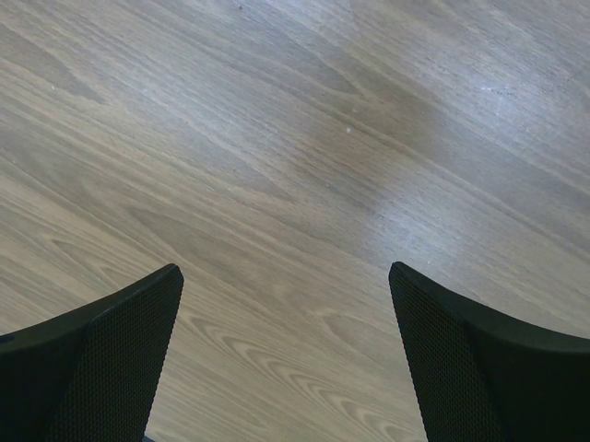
I want to know how far the spot at pixel (72, 185) is from the camera.
=> 9.9 inches
Is the spot at pixel (554, 139) less than 4 inches from the camera? Return a boolean.
=> False
Depth reading at the spot at pixel (284, 159)?
=> 8.3 inches
From this vantage point, how far off is the spot at pixel (539, 396)?
=> 2.3 inches
The spot at pixel (442, 40) is how far from the camera?
=> 6.7 inches
Between the spot at pixel (203, 69) and the spot at pixel (519, 84), which is at greater depth?
=> The spot at pixel (203, 69)
Based on this photo, what's the distance between the spot at pixel (203, 69) and the spot at pixel (554, 139)?
=> 7.3 inches
Compute the norm of the vector from the spot at pixel (539, 396) to the spot at pixel (442, 40).
=> 6.4 inches
